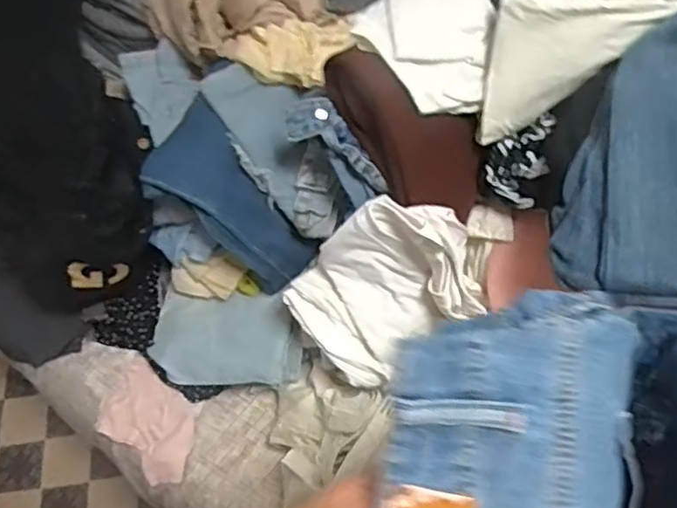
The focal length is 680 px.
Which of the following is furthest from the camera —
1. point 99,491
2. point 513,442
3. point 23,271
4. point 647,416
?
point 99,491

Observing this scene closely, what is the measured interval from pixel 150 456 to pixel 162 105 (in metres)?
0.45

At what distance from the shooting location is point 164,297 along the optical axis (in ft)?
3.07

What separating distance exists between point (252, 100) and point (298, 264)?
0.19 m

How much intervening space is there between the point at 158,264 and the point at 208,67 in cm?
28.1

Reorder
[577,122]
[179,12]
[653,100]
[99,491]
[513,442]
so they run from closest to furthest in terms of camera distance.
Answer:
[513,442] < [653,100] < [577,122] < [179,12] < [99,491]

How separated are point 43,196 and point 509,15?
1.979 ft

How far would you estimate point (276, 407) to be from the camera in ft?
2.86

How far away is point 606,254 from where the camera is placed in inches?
21.32

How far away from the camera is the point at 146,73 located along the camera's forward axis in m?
0.89

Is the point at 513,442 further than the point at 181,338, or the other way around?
the point at 181,338

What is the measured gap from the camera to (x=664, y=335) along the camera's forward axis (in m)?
0.37

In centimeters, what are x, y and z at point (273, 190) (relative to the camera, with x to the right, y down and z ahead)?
(-7.3, -7.0, 78.9)

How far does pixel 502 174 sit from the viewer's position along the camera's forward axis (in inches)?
27.69

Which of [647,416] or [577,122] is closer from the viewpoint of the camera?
[647,416]

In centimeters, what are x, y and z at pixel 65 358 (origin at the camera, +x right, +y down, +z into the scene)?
(-38.5, 14.9, 96.9)

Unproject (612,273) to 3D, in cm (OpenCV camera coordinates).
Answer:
(21.9, 1.6, 53.5)

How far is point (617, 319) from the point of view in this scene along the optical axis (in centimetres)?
31.3

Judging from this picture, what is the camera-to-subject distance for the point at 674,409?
34.4 cm

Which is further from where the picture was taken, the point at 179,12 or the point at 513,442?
the point at 179,12

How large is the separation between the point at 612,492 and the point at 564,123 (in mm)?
439

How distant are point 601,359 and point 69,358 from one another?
843 millimetres

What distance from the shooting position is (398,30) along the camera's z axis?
2.159 ft
